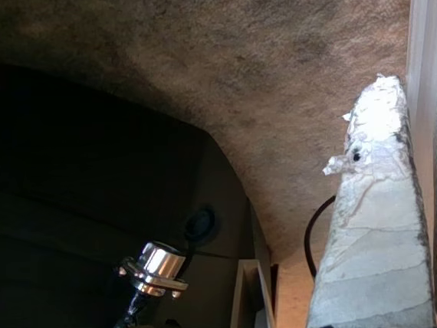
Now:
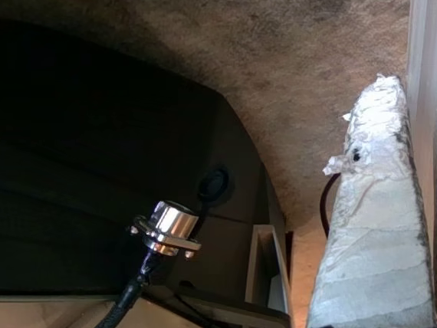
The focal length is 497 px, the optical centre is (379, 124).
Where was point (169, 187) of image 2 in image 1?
[156, 228]
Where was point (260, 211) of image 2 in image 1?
[245, 245]
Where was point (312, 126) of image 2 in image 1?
[297, 161]
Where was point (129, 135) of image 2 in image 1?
[117, 175]
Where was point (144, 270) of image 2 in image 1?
[131, 310]
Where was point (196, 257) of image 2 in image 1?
[182, 297]
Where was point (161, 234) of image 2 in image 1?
[149, 276]
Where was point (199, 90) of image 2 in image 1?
[186, 129]
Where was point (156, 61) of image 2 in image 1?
[143, 101]
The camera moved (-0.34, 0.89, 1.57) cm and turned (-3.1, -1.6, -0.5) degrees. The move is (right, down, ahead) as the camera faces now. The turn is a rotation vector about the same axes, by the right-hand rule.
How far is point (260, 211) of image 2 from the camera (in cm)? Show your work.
Same point in image 1: (245, 245)
Lens distortion: small
With the camera's turn undone = (245, 245) rotated by (3.1, 1.6, 0.5) degrees = (260, 215)
Parallax in y = 215 - 211 = 4 px, too small to triangulate
Estimated depth: about 51.2 cm
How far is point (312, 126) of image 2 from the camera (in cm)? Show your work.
Same point in image 1: (297, 161)
Lens distortion: small
With the camera's turn undone = (297, 161) rotated by (3.1, 1.6, 0.5) degrees = (311, 133)
Parallax in y = 133 - 126 = 7 px, too small to triangulate
Estimated depth: about 54.0 cm
